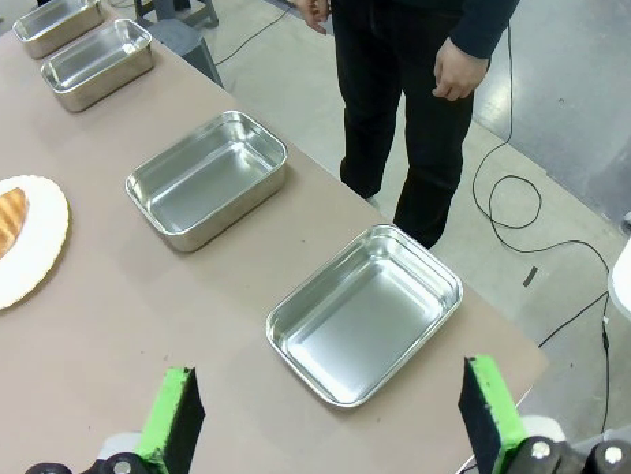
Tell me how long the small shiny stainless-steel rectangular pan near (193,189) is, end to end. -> 7.5 inches
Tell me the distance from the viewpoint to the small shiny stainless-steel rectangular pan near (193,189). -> 25.0 inches
